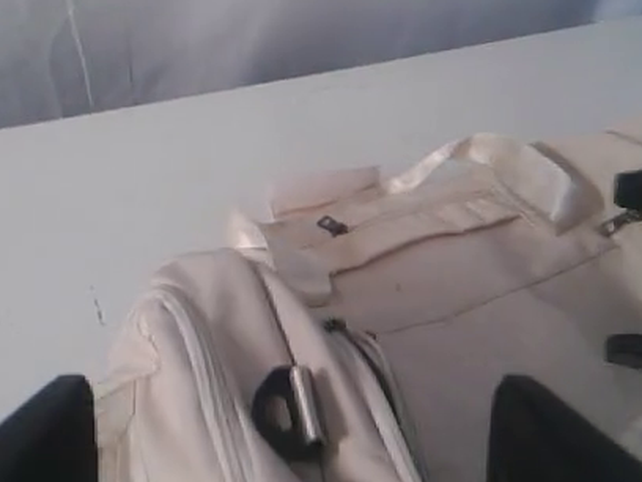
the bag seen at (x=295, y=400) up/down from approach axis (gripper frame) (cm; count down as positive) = 12.8
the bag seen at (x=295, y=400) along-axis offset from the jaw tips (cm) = 20.2
